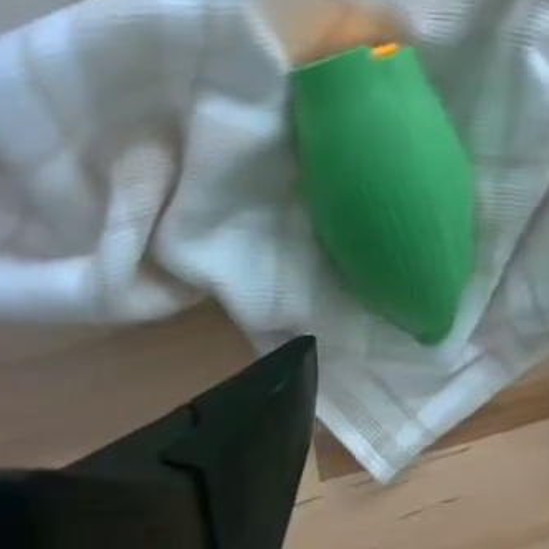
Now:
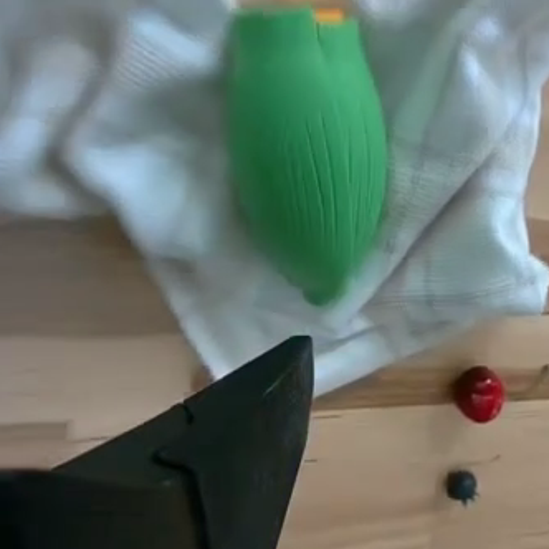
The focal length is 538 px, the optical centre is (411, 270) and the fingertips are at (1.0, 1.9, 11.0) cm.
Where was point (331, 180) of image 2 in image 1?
[416, 215]
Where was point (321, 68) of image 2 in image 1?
[391, 101]
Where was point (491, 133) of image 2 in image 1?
out of view
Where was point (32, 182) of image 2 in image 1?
[134, 288]
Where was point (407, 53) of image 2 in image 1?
[468, 66]
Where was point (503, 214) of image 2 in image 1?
out of view
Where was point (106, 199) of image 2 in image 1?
[204, 287]
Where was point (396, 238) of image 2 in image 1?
[492, 258]
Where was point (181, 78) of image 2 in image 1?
[254, 150]
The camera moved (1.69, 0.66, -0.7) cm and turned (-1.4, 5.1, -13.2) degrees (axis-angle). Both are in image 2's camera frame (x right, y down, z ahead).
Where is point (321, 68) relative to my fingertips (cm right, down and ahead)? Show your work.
Match in image 1: (391, 101)
Lens distortion: small
Without the rotation = (391, 101) rotated by (1.4, -5.1, 13.2) degrees = (384, 80)
Disparity in x = 384 - 321 = 63 px
Pixels from centre = 384 - 411 = -27 px
Depth = (focal length * move right - pixels from centre * move ahead) / disparity = (538 * 1.69 - (-27) * (-0.7)) / 63 = (909.22 - 18.9) / 63 = 890.32 / 63 = 14.1 cm
Right of the camera = (x - centre x) * depth / focal length = (321 - 411) * 14.1 / 538 = -2.4 cm
Down from the camera = (y - centre y) * depth / focal length = (68 - 270) * 14.1 / 538 = -5.3 cm
From the fingertips = (right, down, depth) - fingertips = (-2.4, -5.3, 14.1) - (1.0, 1.9, 11.0) = (-3.4, -7.2, 3.1) cm
Between the fingers? no
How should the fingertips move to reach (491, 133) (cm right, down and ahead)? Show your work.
Match in image 1: out of view, so can't triangulate
Depth by eye: about 17.1 cm
Right of the camera = (x - centre x) * depth / focal length = (491 - 411) * 17.1 / 538 = 2.5 cm
Down from the camera = (y - centre y) * depth / focal length = (133 - 270) * 17.1 / 538 = -4.4 cm
From the fingertips = (right, down, depth) - fingertips = (2.5, -4.4, 17.1) - (1.0, 1.9, 11.0) = (1.5, -6.3, 6.1) cm
Between the fingers? no
